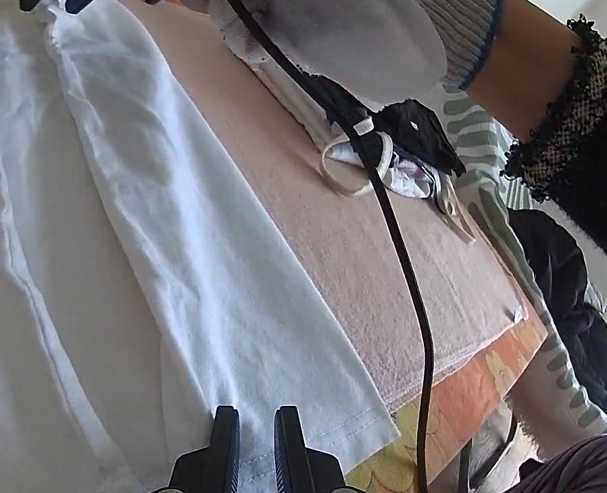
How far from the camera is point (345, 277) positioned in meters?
0.242

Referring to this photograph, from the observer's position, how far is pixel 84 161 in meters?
0.161

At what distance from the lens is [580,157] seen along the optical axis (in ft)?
0.498

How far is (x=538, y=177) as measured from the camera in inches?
6.73

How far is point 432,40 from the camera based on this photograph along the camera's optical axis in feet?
0.447

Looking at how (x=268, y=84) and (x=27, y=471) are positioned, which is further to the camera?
(x=268, y=84)

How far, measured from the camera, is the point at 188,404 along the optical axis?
114 mm

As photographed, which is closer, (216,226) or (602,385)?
(216,226)

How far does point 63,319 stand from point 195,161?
12.3 centimetres

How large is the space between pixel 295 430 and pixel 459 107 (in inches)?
33.65

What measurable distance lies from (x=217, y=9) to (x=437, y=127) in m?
0.418

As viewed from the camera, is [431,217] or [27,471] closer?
[27,471]

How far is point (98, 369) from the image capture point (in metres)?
0.106

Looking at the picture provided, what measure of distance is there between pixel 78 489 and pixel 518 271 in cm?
76.8

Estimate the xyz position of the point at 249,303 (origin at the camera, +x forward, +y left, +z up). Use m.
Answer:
(0.167, 0.022, -0.023)

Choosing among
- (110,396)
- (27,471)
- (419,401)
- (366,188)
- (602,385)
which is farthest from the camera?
(602,385)

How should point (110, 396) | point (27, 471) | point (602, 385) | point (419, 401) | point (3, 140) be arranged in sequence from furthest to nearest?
point (602, 385), point (419, 401), point (3, 140), point (110, 396), point (27, 471)

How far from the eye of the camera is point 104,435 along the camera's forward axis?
94mm

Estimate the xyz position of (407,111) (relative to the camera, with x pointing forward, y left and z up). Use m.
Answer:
(0.447, -0.119, 0.156)

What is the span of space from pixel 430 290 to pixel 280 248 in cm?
16.2

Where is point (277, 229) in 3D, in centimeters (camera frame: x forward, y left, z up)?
(21.4, 1.3, 0.9)

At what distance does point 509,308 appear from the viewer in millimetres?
477
